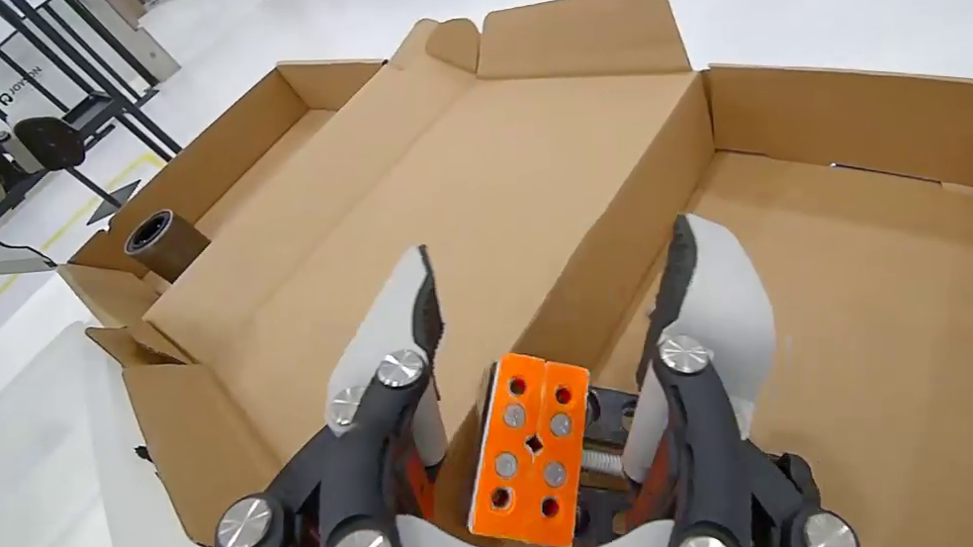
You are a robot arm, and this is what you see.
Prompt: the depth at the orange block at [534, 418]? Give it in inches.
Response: About 6.2 in.

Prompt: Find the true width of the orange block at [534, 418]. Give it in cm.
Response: It's about 3.2 cm across.

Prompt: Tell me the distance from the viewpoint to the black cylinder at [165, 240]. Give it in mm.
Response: The black cylinder at [165, 240] sits about 407 mm away.

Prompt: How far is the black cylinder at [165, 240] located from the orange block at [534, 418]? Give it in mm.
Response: The distance is about 411 mm.

